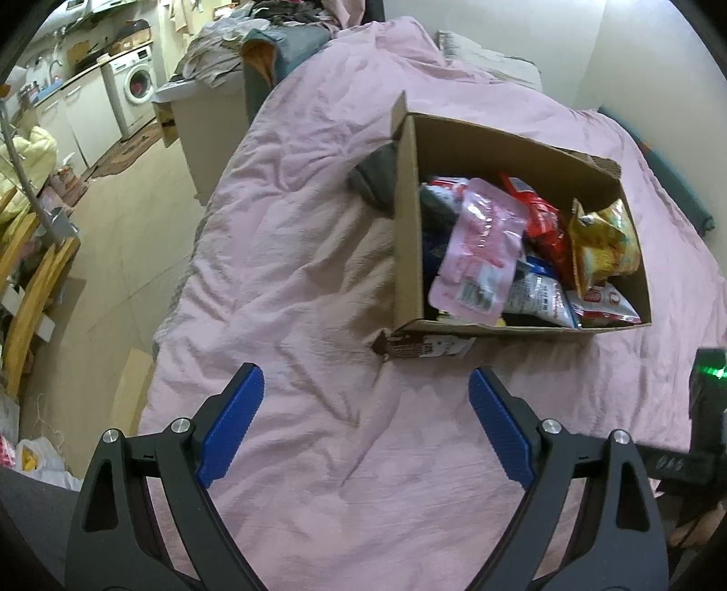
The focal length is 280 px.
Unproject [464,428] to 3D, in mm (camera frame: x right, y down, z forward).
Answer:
(82, 113, 203)

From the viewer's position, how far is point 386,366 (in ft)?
0.737

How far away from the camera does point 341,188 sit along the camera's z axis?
34.2 centimetres

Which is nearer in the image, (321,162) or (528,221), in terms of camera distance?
(528,221)

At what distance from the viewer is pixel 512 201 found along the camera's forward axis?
20.0cm

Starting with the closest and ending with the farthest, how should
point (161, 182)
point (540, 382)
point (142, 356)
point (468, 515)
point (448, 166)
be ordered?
point (468, 515)
point (540, 382)
point (448, 166)
point (142, 356)
point (161, 182)

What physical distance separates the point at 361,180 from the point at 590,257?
0.271m

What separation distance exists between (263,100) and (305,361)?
43.9cm

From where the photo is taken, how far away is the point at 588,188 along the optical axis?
0.825ft

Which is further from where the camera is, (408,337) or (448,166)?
(448,166)

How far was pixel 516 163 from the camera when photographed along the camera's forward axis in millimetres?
246

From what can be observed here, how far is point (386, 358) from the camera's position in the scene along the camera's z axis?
0.750 ft

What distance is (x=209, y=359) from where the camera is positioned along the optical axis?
19.7cm

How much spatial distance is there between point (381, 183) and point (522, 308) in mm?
215

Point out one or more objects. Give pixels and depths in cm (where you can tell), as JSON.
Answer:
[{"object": "pink sheet", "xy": [319, 255], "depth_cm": 28.4}, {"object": "yellow bag", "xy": [604, 240], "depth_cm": 18.6}, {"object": "pink pack", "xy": [478, 255], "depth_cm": 19.8}, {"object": "red bag", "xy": [546, 228], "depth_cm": 19.7}, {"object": "washing machine", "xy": [137, 83]}, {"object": "brown wrapper", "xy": [422, 348], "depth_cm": 22.1}]

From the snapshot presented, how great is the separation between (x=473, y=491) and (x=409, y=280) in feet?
0.587

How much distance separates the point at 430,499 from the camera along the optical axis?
0.546 feet

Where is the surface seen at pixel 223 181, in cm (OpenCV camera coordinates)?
(-18.7, -14.6, 31.6)
